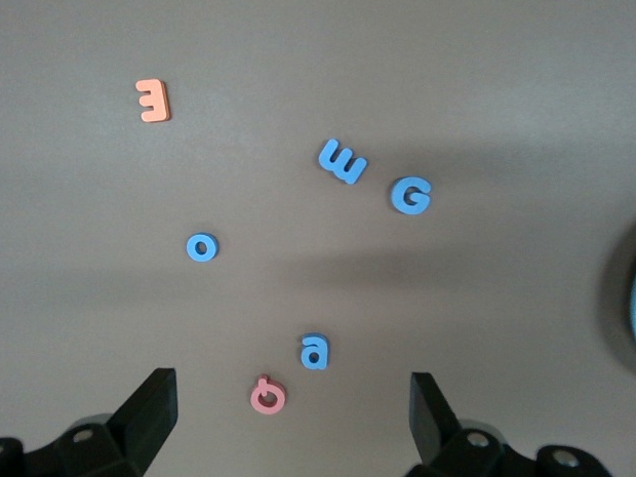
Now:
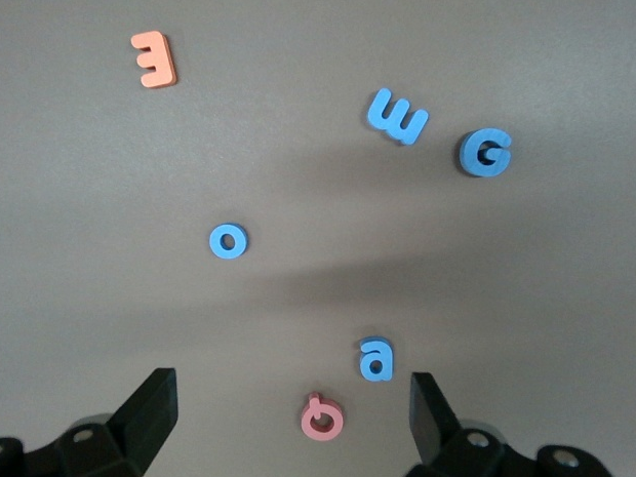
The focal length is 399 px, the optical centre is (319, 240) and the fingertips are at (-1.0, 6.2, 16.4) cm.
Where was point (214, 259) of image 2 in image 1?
[189, 260]
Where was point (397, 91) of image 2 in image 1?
[343, 142]
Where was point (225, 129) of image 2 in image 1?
[205, 159]
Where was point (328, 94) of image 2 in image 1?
[289, 139]
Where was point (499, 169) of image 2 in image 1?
[420, 209]
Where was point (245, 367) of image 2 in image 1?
[208, 349]
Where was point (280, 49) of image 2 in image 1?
[254, 100]
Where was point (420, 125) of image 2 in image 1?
[359, 170]
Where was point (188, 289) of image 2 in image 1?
[166, 283]
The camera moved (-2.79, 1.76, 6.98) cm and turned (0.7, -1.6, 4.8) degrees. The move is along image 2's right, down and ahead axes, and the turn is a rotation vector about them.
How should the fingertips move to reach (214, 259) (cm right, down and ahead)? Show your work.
In image 1: (189, 260)
Lens distortion: small
Without the rotation = (189, 260) rotated by (-0.7, 1.6, -4.8) degrees = (203, 275)
Disparity in y = 275 - 259 = 16 px
Pixels from centre = 275 - 240 = 35 px
Depth = (focal length × move down - pixels from centre × move ahead) / disparity = (399 × 1.76 - 35 × 6.98) / 16 = (702.24 - 244.3) / 16 = 457.94 / 16 = 28.6 cm
Right of the camera = (x - centre x) × depth / focal length = (214 - 319) × 28.6 / 399 = -7.5 cm
Down from the camera = (y - centre y) × depth / focal length = (259 - 240) × 28.6 / 399 = 1.4 cm
Offset = (right, down, depth) - fingertips = (-7.5, 1.4, 28.6) - (-1.0, 6.2, 16.4) = (-6.5, -4.8, 12.2) cm
If I closed now, would that point be between the fingertips? no
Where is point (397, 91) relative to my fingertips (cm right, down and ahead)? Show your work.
In image 1: (343, 142)
Lens distortion: small
Without the rotation = (343, 142) rotated by (-0.7, 1.6, -4.8) degrees = (346, 145)
Disparity in y = 145 - 91 = 54 px
Pixels from centre = 145 - 240 = -95 px
Depth = (focal length × move down - pixels from centre × move ahead) / disparity = (399 × 1.76 - (-95) × 6.98) / 54 = (702.24 - (-663.1)) / 54 = 1365.34 / 54 = 25.3 cm
Right of the camera = (x - centre x) × depth / focal length = (397 - 319) × 25.3 / 399 = 4.9 cm
Down from the camera = (y - centre y) × depth / focal length = (91 - 240) × 25.3 / 399 = -9.4 cm
Offset = (right, down, depth) - fingertips = (4.9, -9.4, 25.3) - (-1.0, 6.2, 16.4) = (5.9, -15.6, 8.9) cm
If I closed now, would that point be between the fingertips? no
